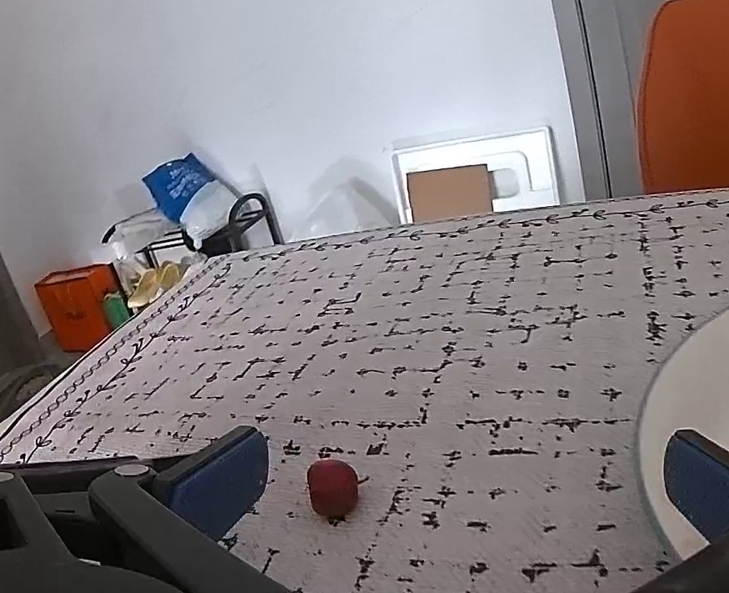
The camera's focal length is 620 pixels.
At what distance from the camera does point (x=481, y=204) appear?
The range from the camera to point (x=481, y=204) is 5.7ft.
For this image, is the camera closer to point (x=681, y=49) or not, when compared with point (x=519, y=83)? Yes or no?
Yes.
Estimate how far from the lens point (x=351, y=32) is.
Looking through the camera, point (x=351, y=32) is about 5.6ft away.
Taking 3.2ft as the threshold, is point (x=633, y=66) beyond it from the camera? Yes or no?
Yes.
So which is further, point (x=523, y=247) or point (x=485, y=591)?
Looking at point (x=523, y=247) and point (x=485, y=591), the one further back is point (x=523, y=247).
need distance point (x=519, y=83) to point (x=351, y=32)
Taking depth into account, point (x=519, y=83) and point (x=351, y=32) are 1.7ft apart.
